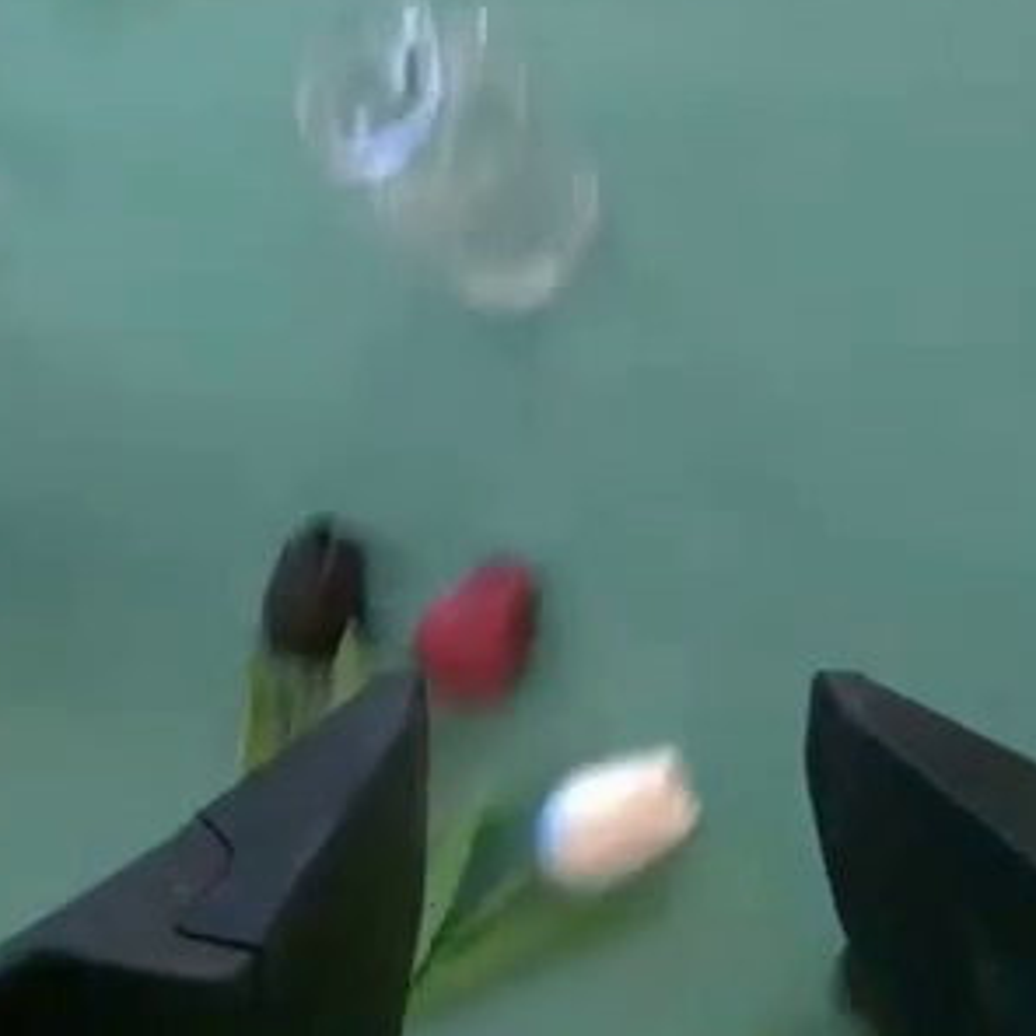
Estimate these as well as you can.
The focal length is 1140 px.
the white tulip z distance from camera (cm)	32
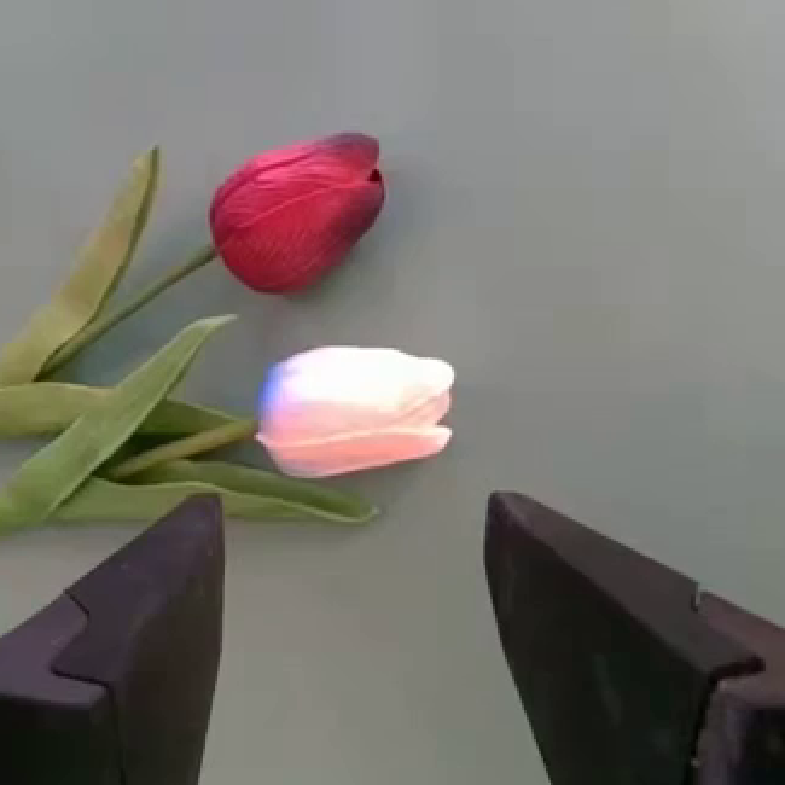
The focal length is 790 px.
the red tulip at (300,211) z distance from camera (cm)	19
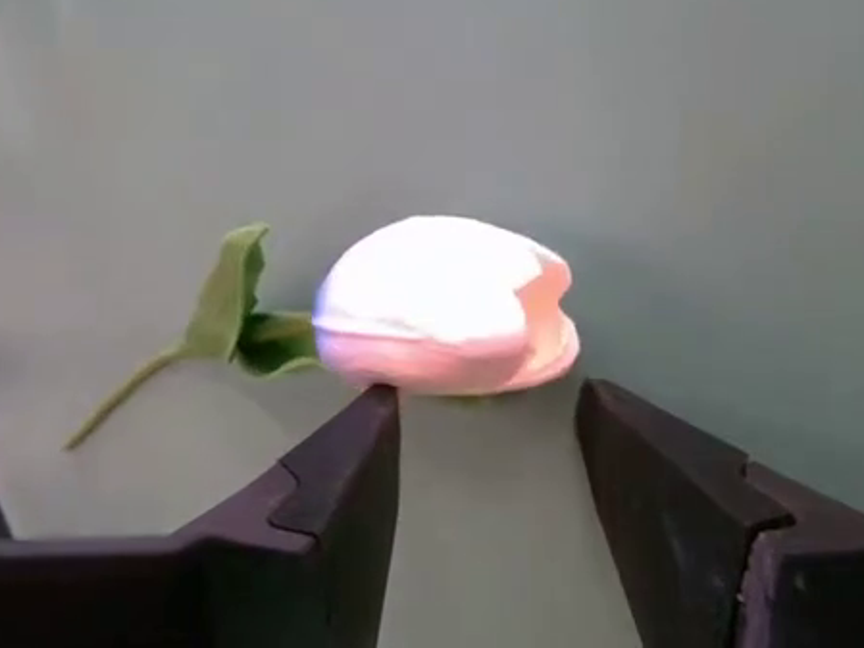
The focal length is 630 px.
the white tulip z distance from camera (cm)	10
